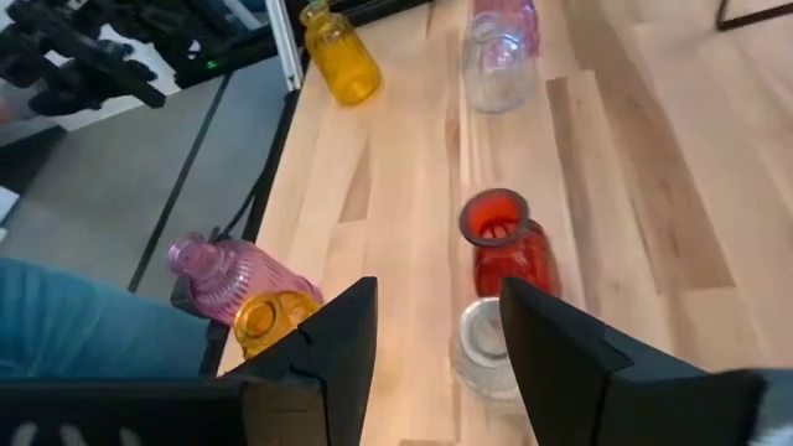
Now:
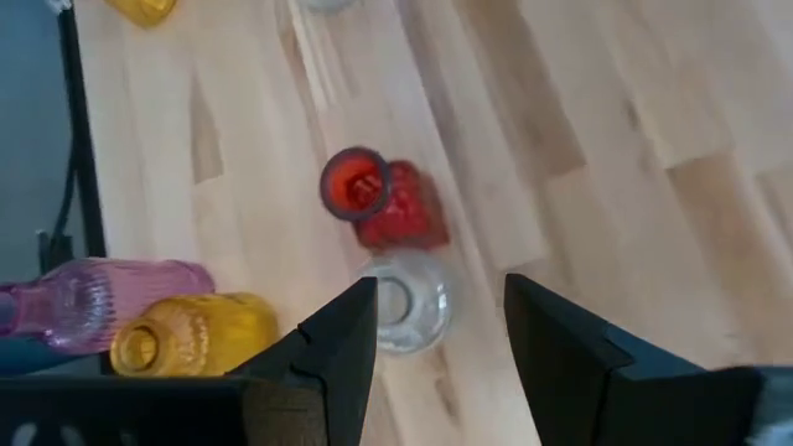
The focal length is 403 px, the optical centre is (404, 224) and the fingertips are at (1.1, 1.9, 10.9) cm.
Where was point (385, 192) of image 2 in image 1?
[519, 232]
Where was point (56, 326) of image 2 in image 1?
[207, 282]
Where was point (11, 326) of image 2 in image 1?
[183, 265]
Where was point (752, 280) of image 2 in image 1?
out of view
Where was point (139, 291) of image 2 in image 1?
[268, 284]
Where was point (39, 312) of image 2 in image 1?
[203, 265]
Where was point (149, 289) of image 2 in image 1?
[275, 285]
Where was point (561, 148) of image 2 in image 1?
[706, 264]
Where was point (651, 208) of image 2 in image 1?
out of view
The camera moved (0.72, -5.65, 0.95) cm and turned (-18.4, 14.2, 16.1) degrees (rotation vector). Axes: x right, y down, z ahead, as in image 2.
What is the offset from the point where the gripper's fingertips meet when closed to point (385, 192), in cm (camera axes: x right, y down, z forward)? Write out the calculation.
Same point in image 1: (519, 232)
Lens distortion: small
With the camera's turn undone = (519, 232) rotated by (18.4, -14.2, -16.1) degrees = (399, 83)
Parallax in y = 83 - 192 = -109 px
Pixels from centre = 83 - 224 = -141 px
Depth = (focal length * move down - pixels from centre * move ahead) / parallax = (403 * (-5.65) - (-141) * 0.95) / (-109) = (-2276.95 - (-133.95)) / (-109) = -2143 / (-109) = 19.7 cm
Right of the camera = (x - centre x) * depth / focal length = (385 - 404) * 19.7 / 403 = -0.9 cm
Down from the camera = (y - centre y) * depth / focal length = (192 - 224) * 19.7 / 403 = -1.6 cm
From the fingertips = (right, down, depth) - fingertips = (-0.9, -1.6, 19.7) - (1.1, 1.9, 10.9) = (-2.0, -3.5, 8.8) cm
Between the fingers? no
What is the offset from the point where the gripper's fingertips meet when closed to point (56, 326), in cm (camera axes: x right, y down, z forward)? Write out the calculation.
Same point in image 1: (207, 282)
Lens distortion: small
With the camera's turn undone = (207, 282) rotated by (18.4, -14.2, -16.1) degrees = (79, 228)
Parallax in y = 228 - 326 = -98 px
Pixels from centre = 228 - 224 = 4 px
Depth = (focal length * move down - pixels from centre * move ahead) / parallax = (403 * (-5.65) - 4 * 0.95) / (-98) = (-2276.95 - 3.8) / (-98) = -2280.75 / (-98) = 23.3 cm
Right of the camera ~ -20.5 cm
Down from the camera ~ 6.0 cm
From the fingertips = (right, down, depth) - fingertips = (-20.5, 6.0, 23.3) - (1.1, 1.9, 10.9) = (-21.6, 4.1, 12.4) cm
Between the fingers? no
